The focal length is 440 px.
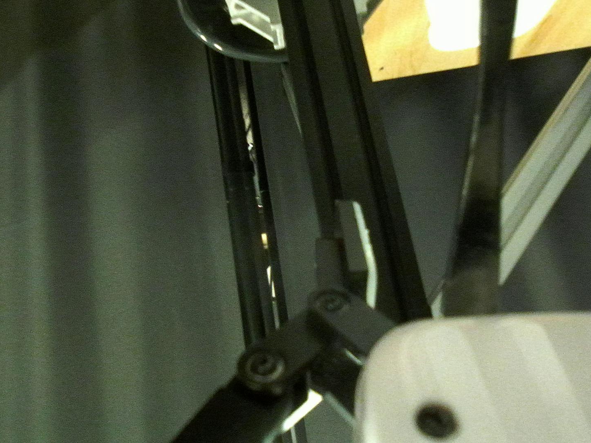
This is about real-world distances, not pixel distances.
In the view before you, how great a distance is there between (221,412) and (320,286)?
0.128 feet

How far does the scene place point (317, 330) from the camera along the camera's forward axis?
106mm

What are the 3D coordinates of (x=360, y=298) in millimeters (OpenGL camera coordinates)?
(16, -19, -110)

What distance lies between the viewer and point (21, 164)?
64.0 cm

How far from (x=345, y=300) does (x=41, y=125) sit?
69.1 cm

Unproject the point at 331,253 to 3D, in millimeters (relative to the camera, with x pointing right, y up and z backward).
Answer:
(11, -9, -132)

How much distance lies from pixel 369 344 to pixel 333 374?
0.02 meters

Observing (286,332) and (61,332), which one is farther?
(61,332)

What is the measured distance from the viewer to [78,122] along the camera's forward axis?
65.8cm

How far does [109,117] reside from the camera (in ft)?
2.16

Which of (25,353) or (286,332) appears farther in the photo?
(25,353)

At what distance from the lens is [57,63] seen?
0.69m

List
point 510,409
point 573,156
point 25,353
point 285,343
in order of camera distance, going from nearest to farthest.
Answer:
1. point 510,409
2. point 285,343
3. point 573,156
4. point 25,353

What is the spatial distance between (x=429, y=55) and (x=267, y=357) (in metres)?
0.34

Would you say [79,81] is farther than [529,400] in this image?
Yes

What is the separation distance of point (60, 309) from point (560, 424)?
24.22 inches

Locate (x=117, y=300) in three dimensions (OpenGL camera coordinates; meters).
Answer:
(-0.223, -0.100, -0.564)

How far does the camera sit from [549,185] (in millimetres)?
218

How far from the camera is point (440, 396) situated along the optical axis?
0.07 metres

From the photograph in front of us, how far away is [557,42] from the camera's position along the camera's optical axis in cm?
37.7

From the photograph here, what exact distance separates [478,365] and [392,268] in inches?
4.71

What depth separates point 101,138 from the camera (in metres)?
0.65

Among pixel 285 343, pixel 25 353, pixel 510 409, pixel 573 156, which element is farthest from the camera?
pixel 25 353
